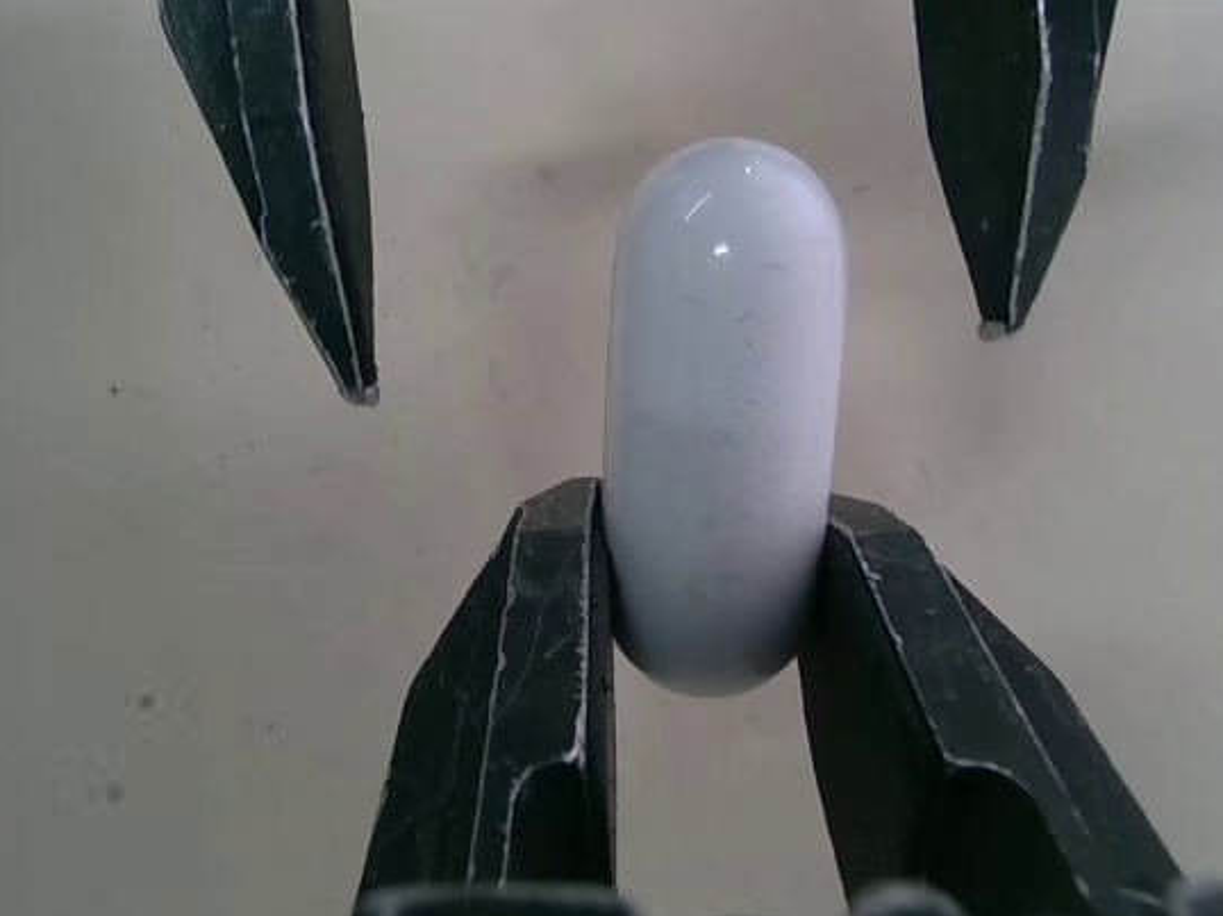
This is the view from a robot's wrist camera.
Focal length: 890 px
(1) What's the grasp width for the earbud case?
Solution: About 2.1 centimeters.
(2) At what distance from the camera does the earbud case appear?
Solution: About 7.4 centimeters.
(3) How long would the earbud case be if I held it up to a ruler?
Solution: About 5.1 centimeters.
